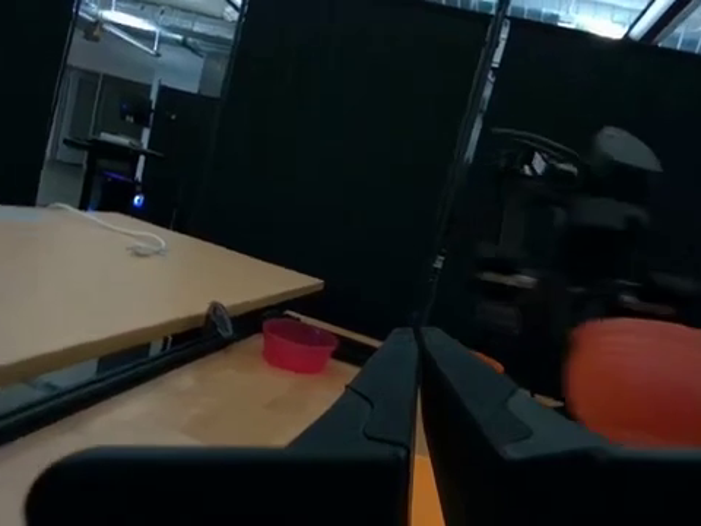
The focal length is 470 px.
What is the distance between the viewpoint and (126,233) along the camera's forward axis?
1.218 meters

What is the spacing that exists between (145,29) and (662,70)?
4.250 meters

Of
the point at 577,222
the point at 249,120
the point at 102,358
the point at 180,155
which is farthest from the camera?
the point at 180,155

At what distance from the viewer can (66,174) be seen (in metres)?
3.500

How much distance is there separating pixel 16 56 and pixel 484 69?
2.003m

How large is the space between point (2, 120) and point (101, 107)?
1686mm

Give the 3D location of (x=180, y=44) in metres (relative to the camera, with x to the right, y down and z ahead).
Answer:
(-1.480, -1.902, 4.180)

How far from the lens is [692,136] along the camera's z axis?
1.228 metres

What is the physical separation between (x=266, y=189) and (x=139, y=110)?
8.715 feet

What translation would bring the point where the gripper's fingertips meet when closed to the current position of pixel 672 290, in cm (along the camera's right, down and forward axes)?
(26.3, 0.3, 28.4)

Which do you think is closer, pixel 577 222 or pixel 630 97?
pixel 577 222

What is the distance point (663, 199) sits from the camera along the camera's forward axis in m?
1.237

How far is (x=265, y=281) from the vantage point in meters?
1.116

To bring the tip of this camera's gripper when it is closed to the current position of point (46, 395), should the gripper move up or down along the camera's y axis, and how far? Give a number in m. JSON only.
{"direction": "down", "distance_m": 0.100}

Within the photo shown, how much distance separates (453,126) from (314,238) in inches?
20.25

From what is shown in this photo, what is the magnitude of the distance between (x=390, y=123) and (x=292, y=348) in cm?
89.0

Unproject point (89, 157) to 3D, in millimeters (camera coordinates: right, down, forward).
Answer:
(-1861, -756, 3447)

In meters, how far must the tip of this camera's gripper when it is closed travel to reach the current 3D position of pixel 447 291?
1.258

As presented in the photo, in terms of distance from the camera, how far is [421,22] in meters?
1.368

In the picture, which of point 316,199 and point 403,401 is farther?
point 316,199

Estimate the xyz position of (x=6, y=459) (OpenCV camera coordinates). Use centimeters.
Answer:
(-26.4, 15.1, 36.9)

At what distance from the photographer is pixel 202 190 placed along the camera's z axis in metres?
1.502

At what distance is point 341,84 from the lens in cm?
141.3

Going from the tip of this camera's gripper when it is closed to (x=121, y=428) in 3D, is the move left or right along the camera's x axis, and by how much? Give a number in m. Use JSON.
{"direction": "left", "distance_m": 0.228}

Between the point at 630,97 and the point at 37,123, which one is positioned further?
the point at 37,123

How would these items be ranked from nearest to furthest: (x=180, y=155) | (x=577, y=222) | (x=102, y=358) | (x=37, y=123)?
1. (x=577, y=222)
2. (x=102, y=358)
3. (x=37, y=123)
4. (x=180, y=155)

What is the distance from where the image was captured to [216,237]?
1490 millimetres
